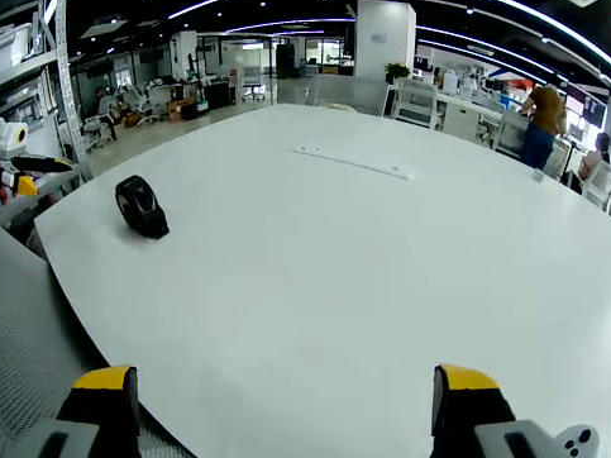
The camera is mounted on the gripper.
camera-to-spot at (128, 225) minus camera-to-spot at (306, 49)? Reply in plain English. Looks like -4.86m.
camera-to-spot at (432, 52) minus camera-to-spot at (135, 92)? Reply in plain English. Looks like 0.96m.
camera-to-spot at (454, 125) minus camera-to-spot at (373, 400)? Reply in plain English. Looks like 2.34m.
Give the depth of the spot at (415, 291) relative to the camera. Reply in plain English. Close to 0.30m.
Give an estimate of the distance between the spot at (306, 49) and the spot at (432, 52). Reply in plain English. Roughly 2.97m in a straight line.
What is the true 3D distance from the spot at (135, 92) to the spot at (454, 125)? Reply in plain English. It comes to 5.19m.
